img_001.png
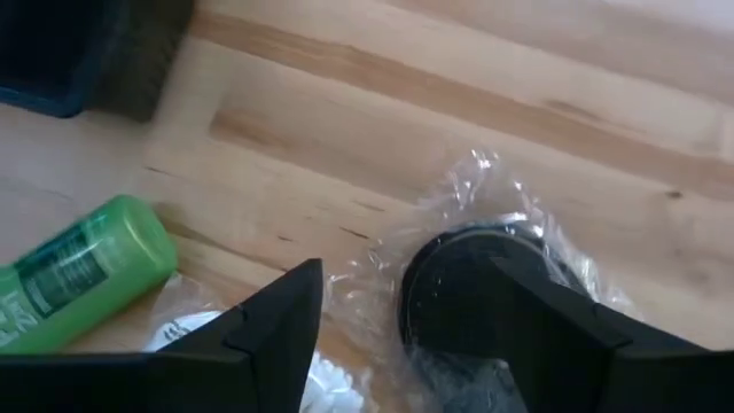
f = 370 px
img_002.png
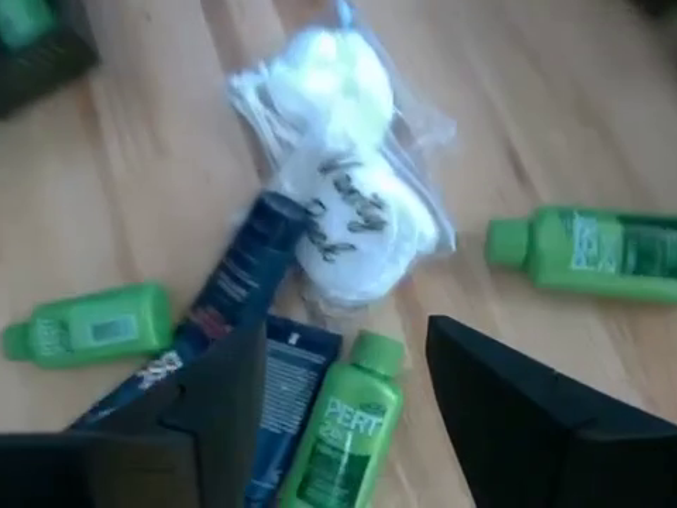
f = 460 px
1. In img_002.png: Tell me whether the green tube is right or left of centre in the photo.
right
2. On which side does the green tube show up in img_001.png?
left
